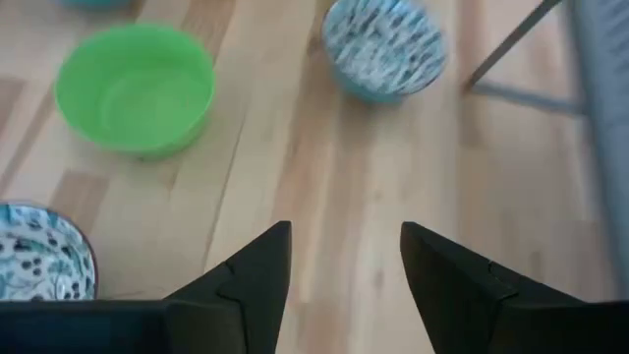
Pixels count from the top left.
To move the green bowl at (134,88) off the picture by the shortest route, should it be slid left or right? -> left
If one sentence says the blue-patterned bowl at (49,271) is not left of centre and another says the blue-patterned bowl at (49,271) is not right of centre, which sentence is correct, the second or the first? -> the second
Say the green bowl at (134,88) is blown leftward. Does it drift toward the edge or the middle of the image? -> the edge
